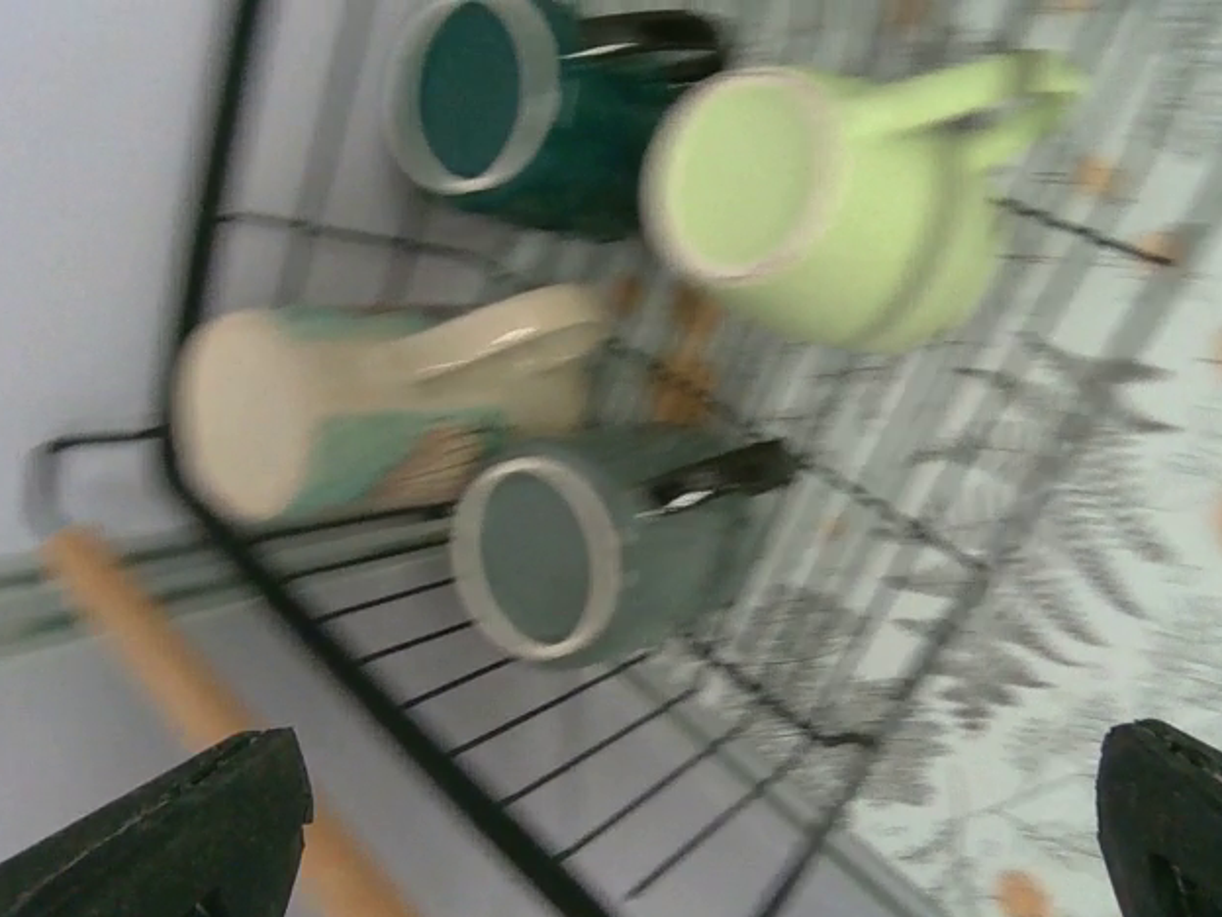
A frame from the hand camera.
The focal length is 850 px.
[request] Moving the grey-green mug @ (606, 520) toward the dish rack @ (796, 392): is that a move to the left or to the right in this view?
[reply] right
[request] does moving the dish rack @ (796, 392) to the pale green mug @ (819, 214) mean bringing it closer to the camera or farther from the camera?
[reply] closer
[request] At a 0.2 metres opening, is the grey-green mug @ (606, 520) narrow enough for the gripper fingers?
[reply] yes
